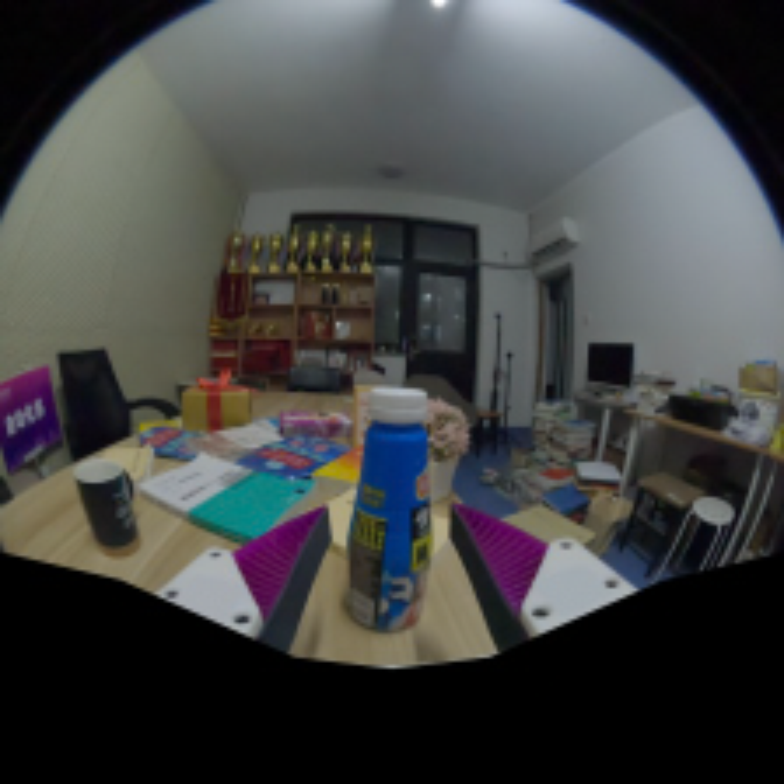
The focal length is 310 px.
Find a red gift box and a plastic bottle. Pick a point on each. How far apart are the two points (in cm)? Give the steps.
Red gift box: pixel (218, 404), depth ≈ 71.4 cm
Plastic bottle: pixel (393, 519), depth ≈ 18.6 cm
Gap in the image plane ≈ 46.5 cm
Depth gap = 71.4 - 18.6 = 52.8 cm
Total distance = sqrt(gap in the image plane^2 + depth gap^2) = sqrt(46.5^2 + 52.8^2) = 70.4 cm
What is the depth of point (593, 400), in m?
2.081
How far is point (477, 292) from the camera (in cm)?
356.7
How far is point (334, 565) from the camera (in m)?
0.298
